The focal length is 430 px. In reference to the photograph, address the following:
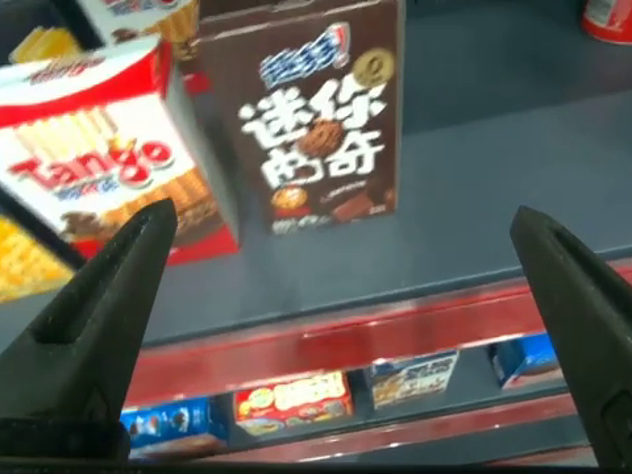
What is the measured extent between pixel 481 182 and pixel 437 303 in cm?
9.9

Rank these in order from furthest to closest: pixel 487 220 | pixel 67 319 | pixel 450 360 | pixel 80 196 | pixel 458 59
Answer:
1. pixel 450 360
2. pixel 458 59
3. pixel 487 220
4. pixel 80 196
5. pixel 67 319

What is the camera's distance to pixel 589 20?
1.203 ft

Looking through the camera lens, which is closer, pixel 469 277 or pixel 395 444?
pixel 469 277

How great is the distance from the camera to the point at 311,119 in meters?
0.222

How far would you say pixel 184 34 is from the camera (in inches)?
13.71

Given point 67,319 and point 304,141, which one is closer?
point 67,319

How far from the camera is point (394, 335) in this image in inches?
10.55

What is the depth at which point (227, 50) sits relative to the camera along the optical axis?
18.7 cm

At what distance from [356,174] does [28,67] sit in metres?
0.178

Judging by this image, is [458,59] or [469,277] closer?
[469,277]

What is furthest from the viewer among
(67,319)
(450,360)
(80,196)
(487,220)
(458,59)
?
(450,360)

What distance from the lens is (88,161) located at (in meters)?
0.209

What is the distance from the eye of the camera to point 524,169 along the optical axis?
1.007ft

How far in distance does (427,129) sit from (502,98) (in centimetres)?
6.9

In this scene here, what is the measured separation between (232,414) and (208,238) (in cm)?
41.0

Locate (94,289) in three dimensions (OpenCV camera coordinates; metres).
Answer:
(-0.047, 0.011, 0.091)

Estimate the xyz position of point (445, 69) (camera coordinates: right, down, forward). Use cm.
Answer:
(11.2, -14.5, 37.6)

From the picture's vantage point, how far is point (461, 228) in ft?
0.937

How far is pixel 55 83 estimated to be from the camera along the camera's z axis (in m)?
0.195

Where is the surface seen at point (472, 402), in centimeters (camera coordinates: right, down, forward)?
(22.1, 23.3, 60.8)

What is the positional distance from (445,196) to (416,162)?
1.46 inches

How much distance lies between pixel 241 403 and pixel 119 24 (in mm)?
445
